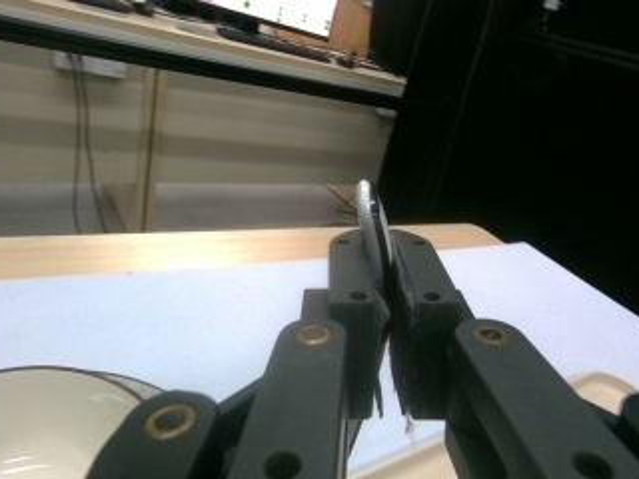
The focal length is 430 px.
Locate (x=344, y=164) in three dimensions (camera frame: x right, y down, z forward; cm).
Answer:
(10.2, -30.1, 173.6)

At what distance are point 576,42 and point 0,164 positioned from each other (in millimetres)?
1604

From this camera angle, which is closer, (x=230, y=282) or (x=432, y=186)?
(x=230, y=282)

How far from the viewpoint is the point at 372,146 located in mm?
1758

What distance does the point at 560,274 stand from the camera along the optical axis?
2.003 ft

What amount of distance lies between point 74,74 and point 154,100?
0.676ft

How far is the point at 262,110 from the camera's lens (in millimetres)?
1462

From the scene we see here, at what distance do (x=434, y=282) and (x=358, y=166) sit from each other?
5.651 ft

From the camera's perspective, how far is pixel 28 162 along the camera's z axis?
1.169 metres

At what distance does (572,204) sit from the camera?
3.884 feet

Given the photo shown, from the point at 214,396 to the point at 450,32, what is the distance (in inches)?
51.58

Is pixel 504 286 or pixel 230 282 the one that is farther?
pixel 504 286

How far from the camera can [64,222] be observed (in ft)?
4.056

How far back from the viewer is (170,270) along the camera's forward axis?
382 millimetres

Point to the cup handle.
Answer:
(370, 214)

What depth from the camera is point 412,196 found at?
1527 mm

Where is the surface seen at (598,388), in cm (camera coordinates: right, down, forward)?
(26.1, 14.0, 39.4)

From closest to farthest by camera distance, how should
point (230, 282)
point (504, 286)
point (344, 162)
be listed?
1. point (230, 282)
2. point (504, 286)
3. point (344, 162)
